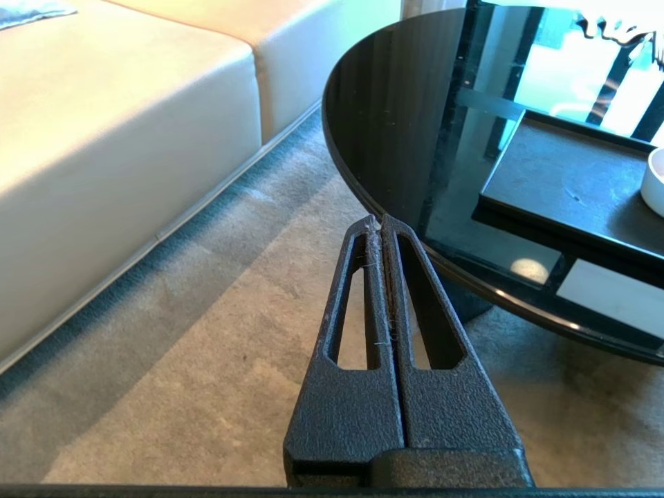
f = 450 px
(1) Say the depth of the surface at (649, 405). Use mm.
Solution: The depth of the surface at (649, 405) is 834 mm.
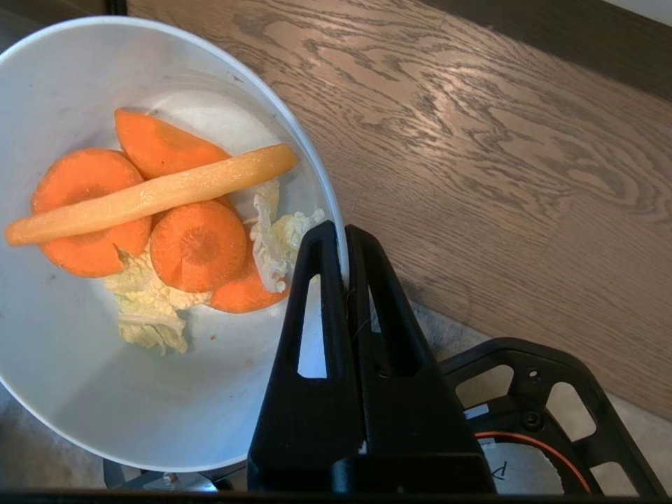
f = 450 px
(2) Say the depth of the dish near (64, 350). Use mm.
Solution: The depth of the dish near (64, 350) is 142 mm.
